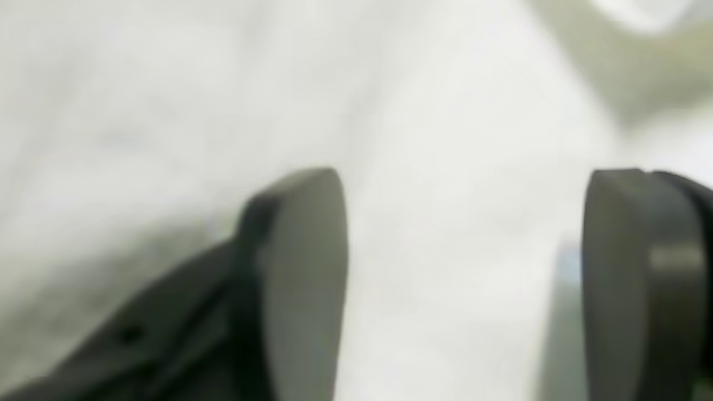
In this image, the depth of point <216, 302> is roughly 8.8 cm.
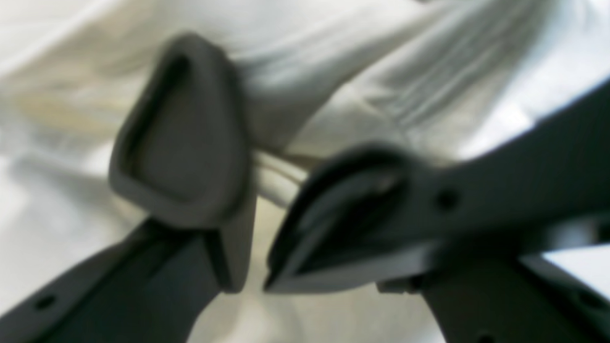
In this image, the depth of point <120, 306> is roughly 6.2 cm.
